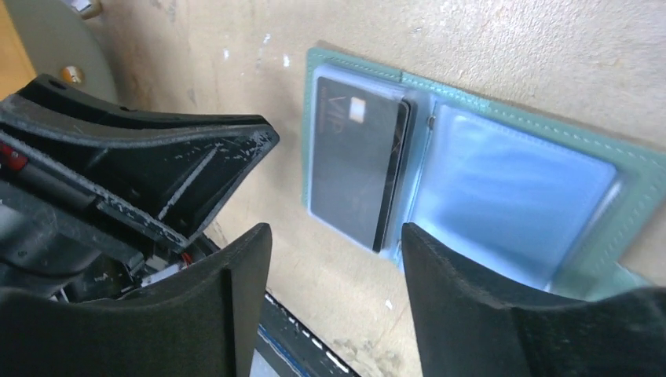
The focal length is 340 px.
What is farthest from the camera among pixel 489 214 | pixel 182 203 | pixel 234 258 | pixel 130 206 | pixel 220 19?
pixel 220 19

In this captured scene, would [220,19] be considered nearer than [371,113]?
No

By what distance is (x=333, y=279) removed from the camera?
10.00 inches

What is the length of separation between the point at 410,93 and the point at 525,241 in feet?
0.247

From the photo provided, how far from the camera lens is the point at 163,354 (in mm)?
60

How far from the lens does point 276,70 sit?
0.216 meters

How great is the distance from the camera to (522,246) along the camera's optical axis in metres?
0.134

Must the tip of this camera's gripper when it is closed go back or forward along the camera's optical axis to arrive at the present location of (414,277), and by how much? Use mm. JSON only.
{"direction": "back", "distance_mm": 24}

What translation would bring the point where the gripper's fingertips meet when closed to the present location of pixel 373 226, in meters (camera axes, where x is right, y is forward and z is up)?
(0.020, 0.035, -0.002)

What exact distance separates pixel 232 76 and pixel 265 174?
78 mm

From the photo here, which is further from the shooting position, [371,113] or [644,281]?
[371,113]

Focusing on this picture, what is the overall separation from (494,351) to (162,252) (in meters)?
0.171

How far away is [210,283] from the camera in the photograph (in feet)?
0.269

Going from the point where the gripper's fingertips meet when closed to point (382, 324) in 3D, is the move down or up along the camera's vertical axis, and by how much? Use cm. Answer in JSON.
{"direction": "down", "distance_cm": 7.4}

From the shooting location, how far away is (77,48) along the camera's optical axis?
38.2 cm

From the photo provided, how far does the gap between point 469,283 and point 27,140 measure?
0.590 feet

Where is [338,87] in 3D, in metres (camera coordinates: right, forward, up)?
(0.000, 0.166, 0.052)

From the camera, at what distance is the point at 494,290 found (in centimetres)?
7.6

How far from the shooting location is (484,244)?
0.145 m

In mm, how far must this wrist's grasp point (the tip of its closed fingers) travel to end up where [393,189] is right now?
37

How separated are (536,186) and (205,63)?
10.25 inches

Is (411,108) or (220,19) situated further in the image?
(220,19)

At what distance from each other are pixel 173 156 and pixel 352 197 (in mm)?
97

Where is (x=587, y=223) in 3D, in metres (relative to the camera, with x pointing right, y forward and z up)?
(0.085, 0.115, -0.010)

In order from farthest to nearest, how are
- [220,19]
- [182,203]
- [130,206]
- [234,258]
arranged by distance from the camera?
[220,19] → [182,203] → [130,206] → [234,258]

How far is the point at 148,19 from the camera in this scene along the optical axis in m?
0.326

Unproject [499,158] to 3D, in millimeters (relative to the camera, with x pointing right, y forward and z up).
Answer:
(60, 128, 14)
